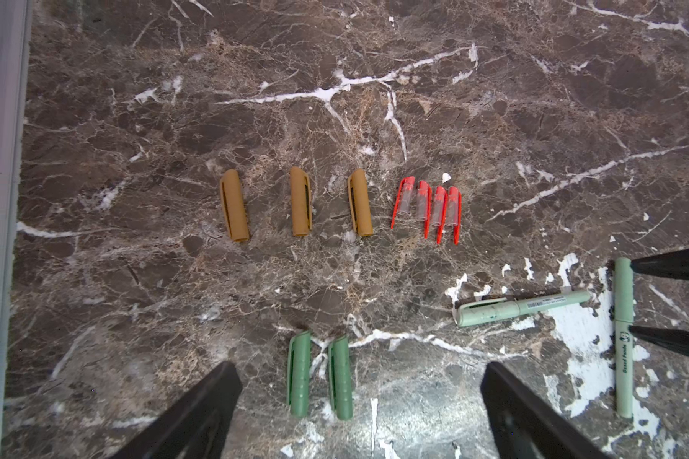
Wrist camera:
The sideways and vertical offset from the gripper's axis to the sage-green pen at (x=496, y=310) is 13 cm to the right and 8 cm down.
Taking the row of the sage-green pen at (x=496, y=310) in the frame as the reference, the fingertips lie below it.
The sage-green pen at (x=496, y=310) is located 19 cm from the end effector's fingertips.
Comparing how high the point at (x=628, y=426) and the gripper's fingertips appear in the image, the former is lower.
